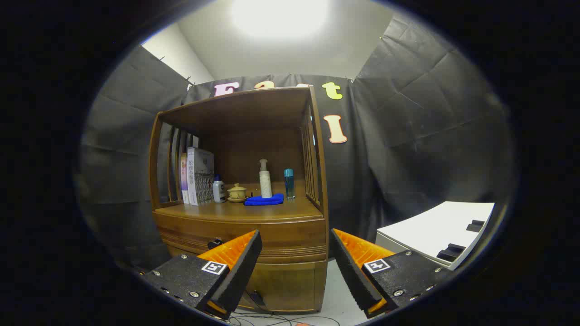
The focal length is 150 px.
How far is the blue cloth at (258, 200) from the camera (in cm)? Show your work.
True size ≈ 14.9 cm
Opposite edges: (243, 203), (283, 197)
Size in the image = √((283 − 243)² + (203 − 197)²) = 40 px
Distance from the camera = focal length × true size / size in the image = 150 × 14.9 / 40 = 55.9 cm
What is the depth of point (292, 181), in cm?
61.3
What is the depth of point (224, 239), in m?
0.31
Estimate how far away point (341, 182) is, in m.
1.16
